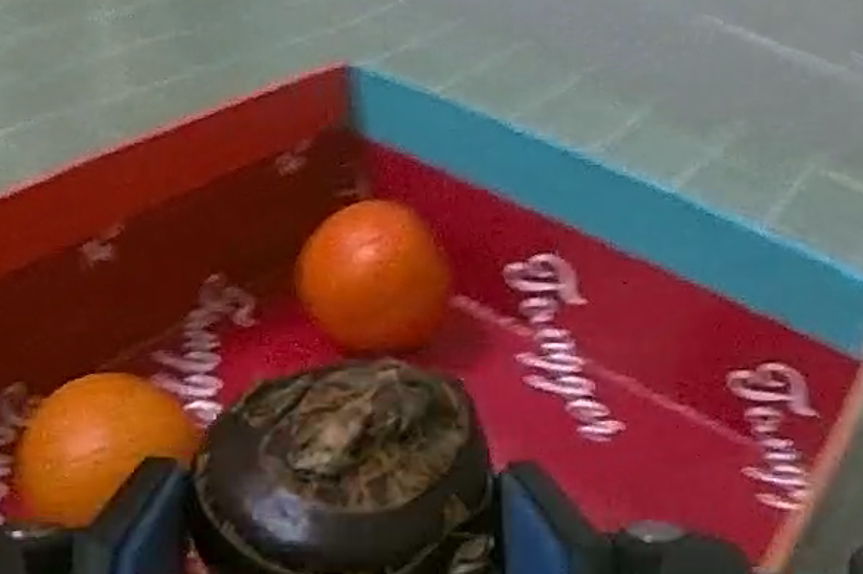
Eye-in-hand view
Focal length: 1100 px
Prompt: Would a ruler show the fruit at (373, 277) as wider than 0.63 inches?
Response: Yes

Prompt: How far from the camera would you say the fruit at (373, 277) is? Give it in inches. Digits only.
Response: 10.5

